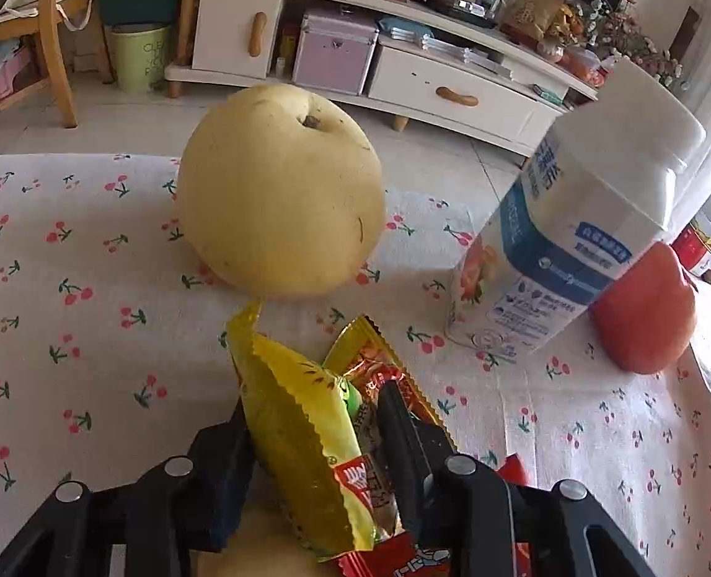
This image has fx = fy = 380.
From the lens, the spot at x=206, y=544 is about 5.8 centimeters away.
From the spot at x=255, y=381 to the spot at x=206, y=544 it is 4.0 centimeters.
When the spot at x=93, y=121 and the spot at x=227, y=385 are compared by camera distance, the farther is the spot at x=93, y=121.
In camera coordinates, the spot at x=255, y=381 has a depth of 8.5 centimeters.
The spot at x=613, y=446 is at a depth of 15.5 centimeters.
